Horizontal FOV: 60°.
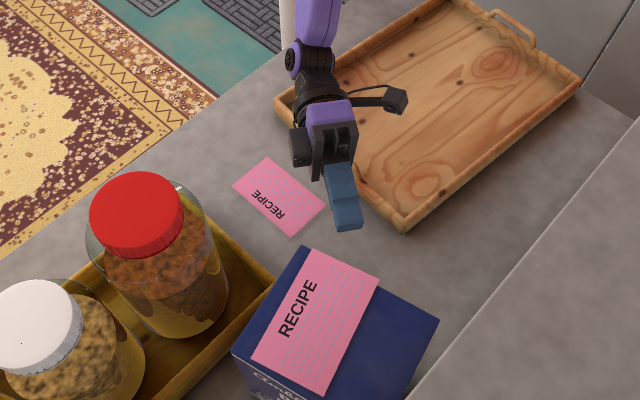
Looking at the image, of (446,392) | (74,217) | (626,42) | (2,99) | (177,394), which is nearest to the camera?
(446,392)

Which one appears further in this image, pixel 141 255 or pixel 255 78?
pixel 255 78

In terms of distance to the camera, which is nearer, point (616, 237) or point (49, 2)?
point (616, 237)

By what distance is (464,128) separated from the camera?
897 millimetres

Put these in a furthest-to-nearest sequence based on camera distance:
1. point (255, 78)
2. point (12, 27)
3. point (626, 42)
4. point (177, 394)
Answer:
point (12, 27), point (626, 42), point (255, 78), point (177, 394)

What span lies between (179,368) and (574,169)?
25.77 inches

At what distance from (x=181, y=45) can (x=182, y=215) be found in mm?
1838

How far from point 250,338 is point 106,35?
205.3cm

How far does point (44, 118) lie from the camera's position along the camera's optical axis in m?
2.04

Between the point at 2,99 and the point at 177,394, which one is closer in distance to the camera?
the point at 177,394

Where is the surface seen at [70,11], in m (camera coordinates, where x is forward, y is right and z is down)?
(2.313, -1.037, -0.783)

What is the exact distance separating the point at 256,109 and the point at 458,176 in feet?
1.13

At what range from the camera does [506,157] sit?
0.88 metres

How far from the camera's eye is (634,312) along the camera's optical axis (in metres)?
0.50

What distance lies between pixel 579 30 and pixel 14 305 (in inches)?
46.65

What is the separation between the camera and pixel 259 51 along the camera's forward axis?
222.2 cm

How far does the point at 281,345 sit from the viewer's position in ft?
1.72

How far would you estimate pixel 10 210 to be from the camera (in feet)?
6.05

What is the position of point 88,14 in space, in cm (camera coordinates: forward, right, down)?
(230.5, -95.9, -76.9)

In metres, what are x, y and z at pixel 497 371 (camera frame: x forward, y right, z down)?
(0.469, 0.150, 0.145)

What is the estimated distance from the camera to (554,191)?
85.1 centimetres

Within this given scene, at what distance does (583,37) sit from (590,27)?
0.099ft

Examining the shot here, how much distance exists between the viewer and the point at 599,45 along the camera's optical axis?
1.20m
